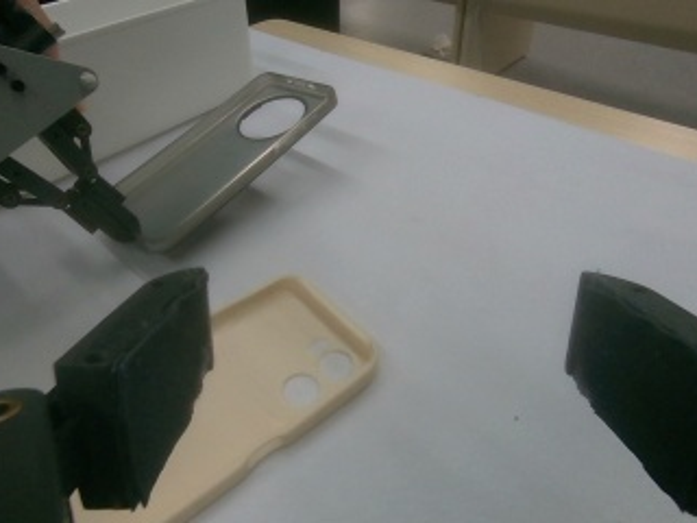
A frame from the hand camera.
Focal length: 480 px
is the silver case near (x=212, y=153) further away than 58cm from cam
no
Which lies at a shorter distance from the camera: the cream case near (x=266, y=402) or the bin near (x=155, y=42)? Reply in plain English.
The cream case, I think.
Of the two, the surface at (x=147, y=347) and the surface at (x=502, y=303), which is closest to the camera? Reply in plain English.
Going with the surface at (x=147, y=347).
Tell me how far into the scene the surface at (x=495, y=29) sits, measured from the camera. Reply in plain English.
191cm from the camera.
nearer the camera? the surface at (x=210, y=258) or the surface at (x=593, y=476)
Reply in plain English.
Looks like the surface at (x=593, y=476).
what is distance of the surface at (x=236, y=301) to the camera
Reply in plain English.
That's 26cm.
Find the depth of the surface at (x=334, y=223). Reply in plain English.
Roughly 32cm.
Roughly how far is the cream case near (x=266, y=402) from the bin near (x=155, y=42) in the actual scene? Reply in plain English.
Somewhere around 30cm.
